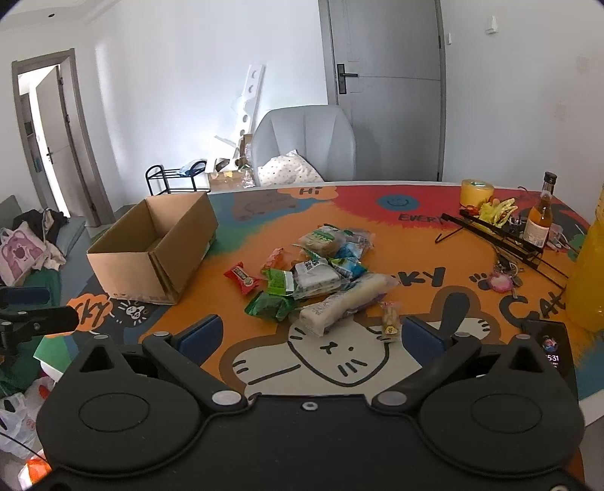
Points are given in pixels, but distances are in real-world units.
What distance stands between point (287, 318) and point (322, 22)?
2.055 metres

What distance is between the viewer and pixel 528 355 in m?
0.065

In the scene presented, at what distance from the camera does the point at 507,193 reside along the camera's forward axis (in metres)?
0.615

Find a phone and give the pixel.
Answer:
(551, 351)

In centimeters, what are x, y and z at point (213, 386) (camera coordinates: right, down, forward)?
(-2.4, 3.4, 6.1)

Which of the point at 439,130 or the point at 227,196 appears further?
the point at 439,130

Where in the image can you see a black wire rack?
(498, 234)

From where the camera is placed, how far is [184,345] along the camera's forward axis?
0.313ft

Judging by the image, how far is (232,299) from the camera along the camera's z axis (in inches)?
15.50

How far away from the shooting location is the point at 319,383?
0.272 m

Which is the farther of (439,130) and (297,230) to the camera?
(439,130)

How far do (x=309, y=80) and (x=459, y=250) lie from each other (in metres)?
1.848

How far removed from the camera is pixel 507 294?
336 mm

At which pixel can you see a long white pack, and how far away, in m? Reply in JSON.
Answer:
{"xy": [347, 302], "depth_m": 0.325}

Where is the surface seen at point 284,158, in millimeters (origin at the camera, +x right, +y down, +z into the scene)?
(-113, -390, 1162)

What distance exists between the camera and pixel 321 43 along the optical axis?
162.0 centimetres

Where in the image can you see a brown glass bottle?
(540,219)

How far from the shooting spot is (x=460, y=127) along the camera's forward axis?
1511 millimetres

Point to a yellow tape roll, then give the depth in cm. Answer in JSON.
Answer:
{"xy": [476, 191], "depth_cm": 52.5}

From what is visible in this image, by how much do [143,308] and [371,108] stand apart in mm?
1971

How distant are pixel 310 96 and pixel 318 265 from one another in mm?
1865

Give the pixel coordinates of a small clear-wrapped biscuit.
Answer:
(390, 321)

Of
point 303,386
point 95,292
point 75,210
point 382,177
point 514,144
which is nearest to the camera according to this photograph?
point 303,386
